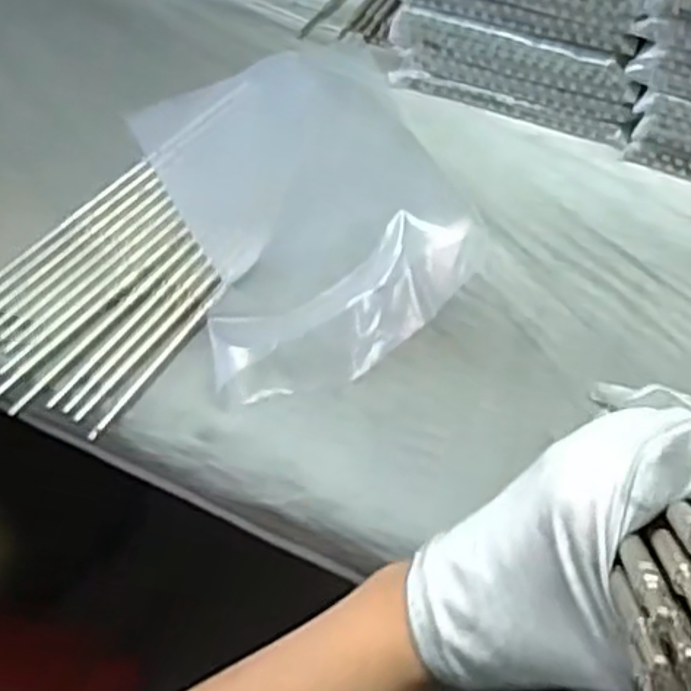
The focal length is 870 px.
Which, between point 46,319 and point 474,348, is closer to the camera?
point 474,348

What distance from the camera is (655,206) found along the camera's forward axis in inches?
21.94

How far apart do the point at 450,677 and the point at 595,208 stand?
35.7cm

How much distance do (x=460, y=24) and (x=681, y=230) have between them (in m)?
0.212

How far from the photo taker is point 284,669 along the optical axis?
1.037 feet

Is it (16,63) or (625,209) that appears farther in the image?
(16,63)

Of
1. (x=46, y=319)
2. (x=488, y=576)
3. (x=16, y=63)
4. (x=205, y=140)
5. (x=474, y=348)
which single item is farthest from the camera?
(x=16, y=63)

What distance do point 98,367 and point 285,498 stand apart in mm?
141

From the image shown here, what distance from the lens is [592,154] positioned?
0.593 m

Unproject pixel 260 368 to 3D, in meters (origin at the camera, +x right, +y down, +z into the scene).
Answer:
(-0.044, 0.010, 0.494)

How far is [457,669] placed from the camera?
0.963ft

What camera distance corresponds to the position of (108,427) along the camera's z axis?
50.4cm

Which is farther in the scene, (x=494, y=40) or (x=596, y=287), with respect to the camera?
(x=494, y=40)

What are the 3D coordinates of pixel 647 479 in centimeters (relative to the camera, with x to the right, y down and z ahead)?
(8.9, 3.9, 25.5)

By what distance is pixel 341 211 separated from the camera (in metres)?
0.567

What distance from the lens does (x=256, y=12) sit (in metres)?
0.720

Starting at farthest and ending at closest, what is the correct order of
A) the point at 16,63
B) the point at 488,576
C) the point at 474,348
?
the point at 16,63 → the point at 474,348 → the point at 488,576

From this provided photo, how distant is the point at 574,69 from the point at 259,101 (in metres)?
0.232

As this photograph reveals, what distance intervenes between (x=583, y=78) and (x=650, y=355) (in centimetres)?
21.0

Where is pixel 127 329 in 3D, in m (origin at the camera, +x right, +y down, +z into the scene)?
(-0.125, -0.012, 0.535)

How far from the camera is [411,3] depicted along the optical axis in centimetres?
60.0

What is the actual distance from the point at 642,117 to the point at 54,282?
393 mm

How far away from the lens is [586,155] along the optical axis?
1.943 feet
